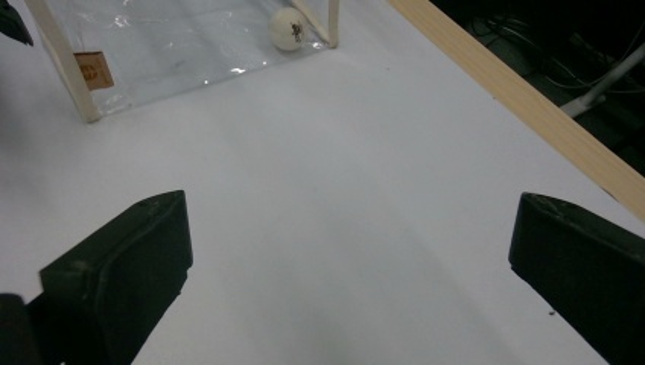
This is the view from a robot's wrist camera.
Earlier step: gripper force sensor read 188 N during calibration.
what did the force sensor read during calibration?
The force sensor read 188 N during calibration.
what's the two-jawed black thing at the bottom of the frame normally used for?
It's a gripper, used for grasping and holding objects.
Please compute the straight-line distance between the small white ball seen at 288,29 and the spot at 419,76. [cm] Answer in a sentence.
It comes to 14.6 cm.
For the log: distance between the spot at 578,61 and the spot at 420,181? [cm] Tell me briefly.
173.2 cm
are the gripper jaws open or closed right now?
open
Is the spot at 417,136 nearer to the point the photo was taken from than the spot at 603,336?
No
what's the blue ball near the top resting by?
The ball is white, not blue; it's by the clear plastic sheet.
